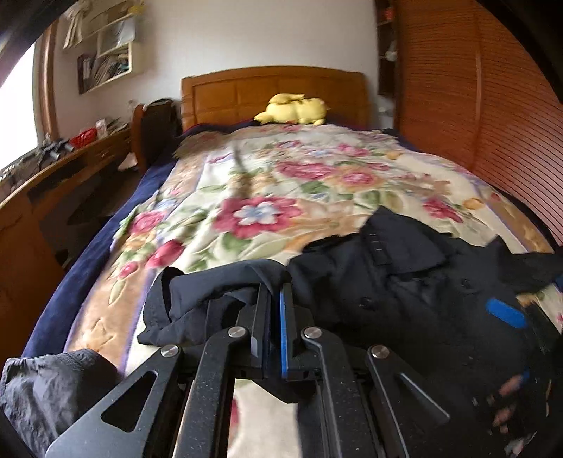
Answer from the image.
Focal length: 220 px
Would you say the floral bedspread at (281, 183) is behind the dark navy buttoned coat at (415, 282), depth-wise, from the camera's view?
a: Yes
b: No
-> a: Yes
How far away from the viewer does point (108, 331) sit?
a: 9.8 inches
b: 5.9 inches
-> a: 9.8 inches
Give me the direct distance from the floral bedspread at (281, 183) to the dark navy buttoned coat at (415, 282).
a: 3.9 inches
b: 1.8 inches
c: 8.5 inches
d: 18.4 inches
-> d: 18.4 inches
